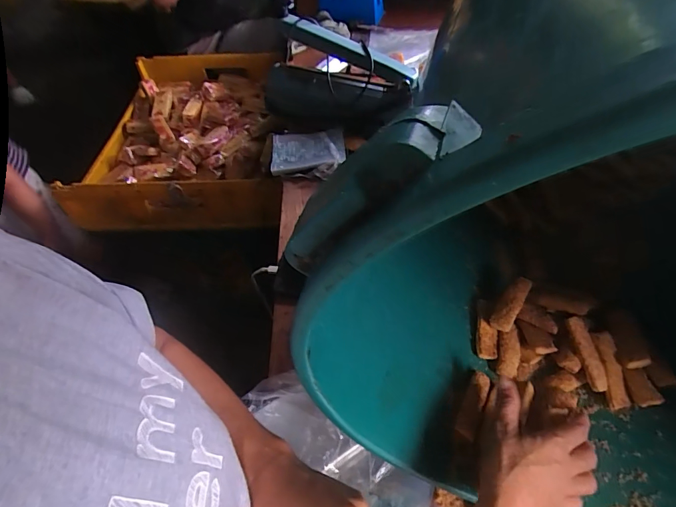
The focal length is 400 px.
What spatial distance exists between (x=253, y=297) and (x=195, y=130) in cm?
52.2

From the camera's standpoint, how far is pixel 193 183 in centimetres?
80.7

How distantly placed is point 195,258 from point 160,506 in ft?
3.515

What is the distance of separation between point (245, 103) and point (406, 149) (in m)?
1.011

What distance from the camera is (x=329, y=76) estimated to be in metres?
0.714

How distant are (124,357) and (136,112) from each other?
110.2cm

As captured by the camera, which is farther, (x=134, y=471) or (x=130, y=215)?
(x=130, y=215)

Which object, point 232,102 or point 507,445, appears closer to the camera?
point 507,445

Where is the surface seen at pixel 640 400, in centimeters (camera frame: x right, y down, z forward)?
(29.9, 14.6, 39.7)

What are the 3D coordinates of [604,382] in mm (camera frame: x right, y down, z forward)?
(266, 129, 401)

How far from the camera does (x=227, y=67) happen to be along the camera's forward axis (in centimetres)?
116.6

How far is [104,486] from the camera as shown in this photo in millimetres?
194

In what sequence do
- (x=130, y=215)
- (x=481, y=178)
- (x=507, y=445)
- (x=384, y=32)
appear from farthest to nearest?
(x=384, y=32), (x=130, y=215), (x=507, y=445), (x=481, y=178)

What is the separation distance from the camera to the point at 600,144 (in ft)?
0.329

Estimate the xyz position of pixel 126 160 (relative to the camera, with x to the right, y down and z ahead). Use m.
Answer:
(-0.531, -0.235, 1.010)

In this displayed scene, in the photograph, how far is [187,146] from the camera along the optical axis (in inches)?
37.78

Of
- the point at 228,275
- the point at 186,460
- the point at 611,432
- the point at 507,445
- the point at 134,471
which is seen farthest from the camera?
the point at 228,275

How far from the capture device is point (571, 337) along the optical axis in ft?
1.374

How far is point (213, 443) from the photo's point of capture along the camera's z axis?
26.0 cm

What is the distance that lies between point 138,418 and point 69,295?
0.082 metres

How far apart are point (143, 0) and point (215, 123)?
1563 mm

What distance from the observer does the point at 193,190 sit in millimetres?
818

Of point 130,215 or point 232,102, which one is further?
point 232,102
